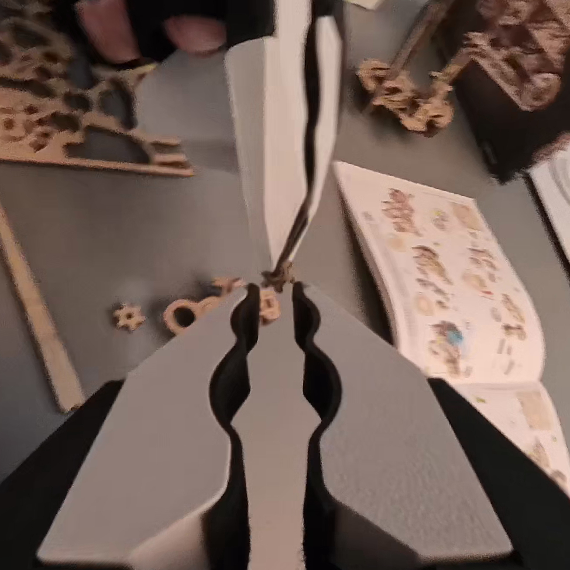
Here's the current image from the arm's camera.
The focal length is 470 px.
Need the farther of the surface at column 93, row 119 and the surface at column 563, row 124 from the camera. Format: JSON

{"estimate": "surface at column 563, row 124"}

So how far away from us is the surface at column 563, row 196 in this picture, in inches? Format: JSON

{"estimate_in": 18.9}

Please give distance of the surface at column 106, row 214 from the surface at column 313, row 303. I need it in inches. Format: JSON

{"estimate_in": 5.1}

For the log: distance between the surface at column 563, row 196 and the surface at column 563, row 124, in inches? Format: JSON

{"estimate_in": 5.0}

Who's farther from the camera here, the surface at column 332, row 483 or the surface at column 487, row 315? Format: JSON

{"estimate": "surface at column 487, row 315"}

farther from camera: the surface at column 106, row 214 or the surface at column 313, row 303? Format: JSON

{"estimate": "surface at column 106, row 214"}

